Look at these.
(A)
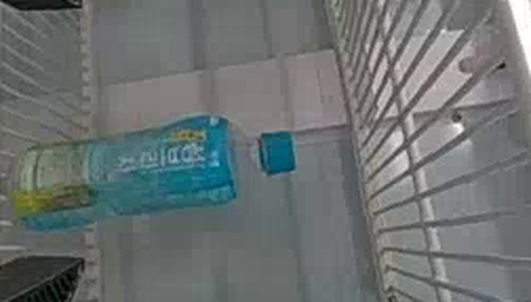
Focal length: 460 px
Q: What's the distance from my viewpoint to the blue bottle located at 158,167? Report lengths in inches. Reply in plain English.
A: The blue bottle located at 158,167 appears at a camera distance of 12.3 inches.
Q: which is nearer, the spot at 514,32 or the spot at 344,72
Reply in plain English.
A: When the spot at 514,32 and the spot at 344,72 are compared by distance to the camera, the closer is the spot at 514,32.
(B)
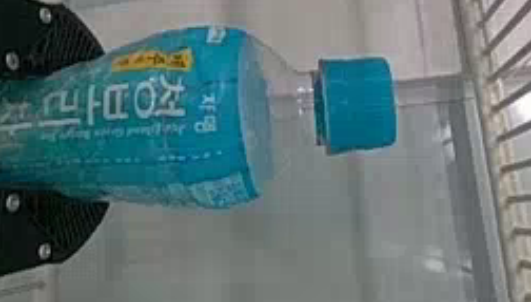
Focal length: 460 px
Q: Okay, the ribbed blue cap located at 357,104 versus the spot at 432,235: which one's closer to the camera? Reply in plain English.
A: Comparing the ribbed blue cap located at 357,104 with the spot at 432,235, the nearer to the camera is the ribbed blue cap located at 357,104.
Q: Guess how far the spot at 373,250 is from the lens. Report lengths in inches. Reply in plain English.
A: The distance between the lens and the spot at 373,250 is 11.5 inches.
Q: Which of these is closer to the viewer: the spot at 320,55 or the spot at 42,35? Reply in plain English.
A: Of the spot at 320,55 and the spot at 42,35, nearest the camera position is the spot at 42,35.
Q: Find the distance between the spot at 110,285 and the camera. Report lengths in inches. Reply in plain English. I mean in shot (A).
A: The distance between the lens and the spot at 110,285 is 18.7 inches.
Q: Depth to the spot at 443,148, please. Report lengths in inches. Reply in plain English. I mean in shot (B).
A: The depth of the spot at 443,148 is 11.4 inches.
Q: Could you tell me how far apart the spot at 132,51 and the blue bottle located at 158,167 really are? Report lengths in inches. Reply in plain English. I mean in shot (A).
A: The distance of the spot at 132,51 from the blue bottle located at 158,167 is about 10.3 inches.
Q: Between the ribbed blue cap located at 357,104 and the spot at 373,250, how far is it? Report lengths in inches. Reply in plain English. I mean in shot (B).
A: The segment joining the spot at 373,250 and the ribbed blue cap located at 357,104 has a length of 7.2 inches.
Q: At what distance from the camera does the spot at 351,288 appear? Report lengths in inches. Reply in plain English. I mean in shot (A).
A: From the look of it, the spot at 351,288 is 18.3 inches from the camera.
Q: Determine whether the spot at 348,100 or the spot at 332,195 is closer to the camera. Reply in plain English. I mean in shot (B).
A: Looking at the spot at 348,100 and the spot at 332,195, what sits nearer the lens is the spot at 348,100.
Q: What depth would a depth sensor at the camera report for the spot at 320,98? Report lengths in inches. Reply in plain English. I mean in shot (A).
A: The range from the camera to the spot at 320,98 is 19.0 inches.
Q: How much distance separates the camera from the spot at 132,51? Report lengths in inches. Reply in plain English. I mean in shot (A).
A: From the look of it, the spot at 132,51 is 20.7 inches from the camera.
